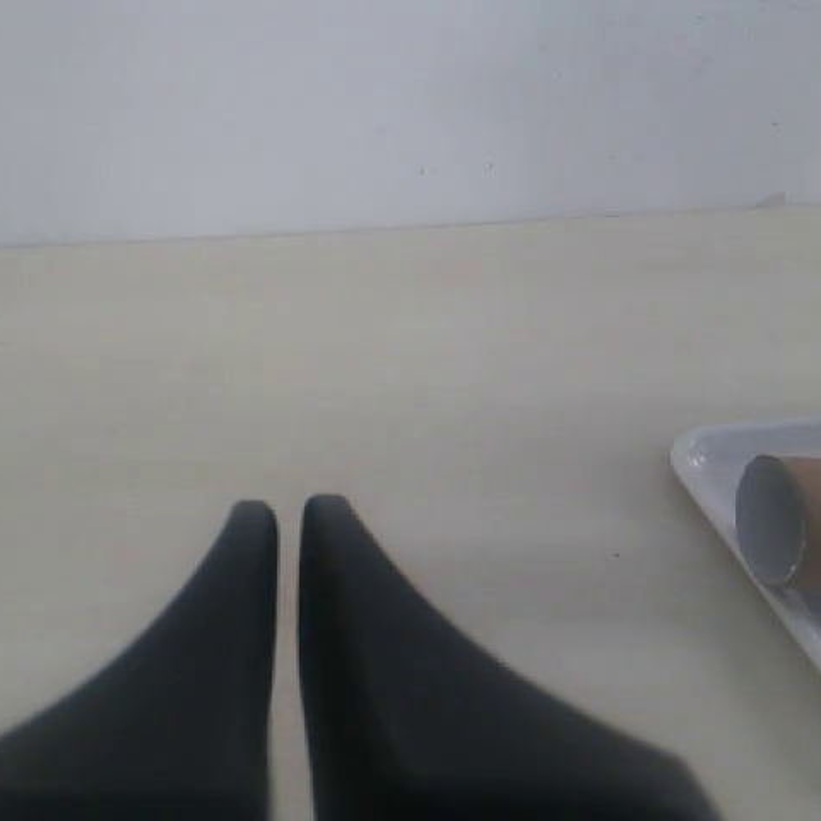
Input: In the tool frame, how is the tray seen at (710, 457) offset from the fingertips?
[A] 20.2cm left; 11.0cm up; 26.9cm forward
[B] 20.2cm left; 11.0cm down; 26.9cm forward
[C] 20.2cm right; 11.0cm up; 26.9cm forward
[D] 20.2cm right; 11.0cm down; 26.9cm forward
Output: D
